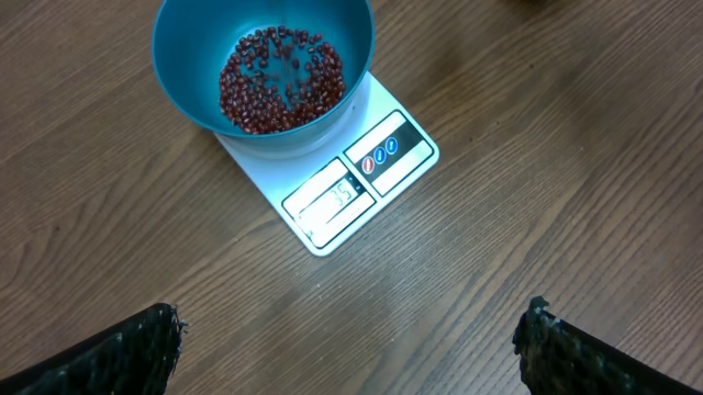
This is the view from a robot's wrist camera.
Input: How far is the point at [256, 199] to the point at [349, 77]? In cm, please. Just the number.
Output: 14.4
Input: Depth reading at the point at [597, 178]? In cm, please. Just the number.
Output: 34.3
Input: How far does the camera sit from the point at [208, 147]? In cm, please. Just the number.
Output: 35.8
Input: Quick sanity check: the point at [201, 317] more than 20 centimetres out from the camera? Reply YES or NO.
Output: YES.
